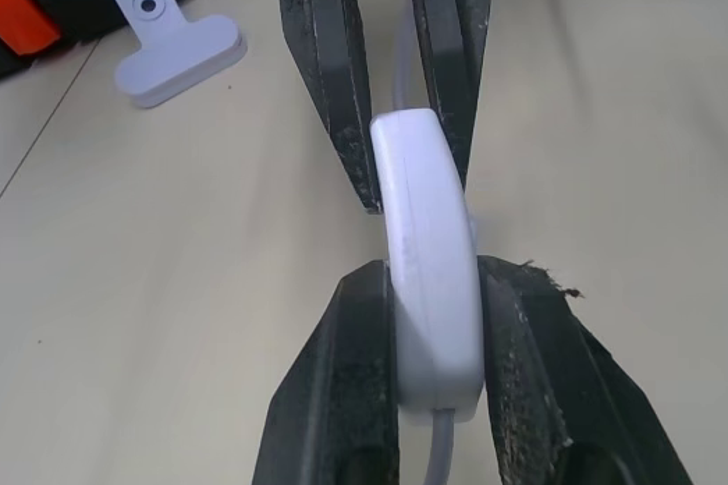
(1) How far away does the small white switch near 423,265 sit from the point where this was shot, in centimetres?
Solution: 8cm
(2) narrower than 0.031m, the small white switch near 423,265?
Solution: yes
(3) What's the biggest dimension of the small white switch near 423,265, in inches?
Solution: 2in
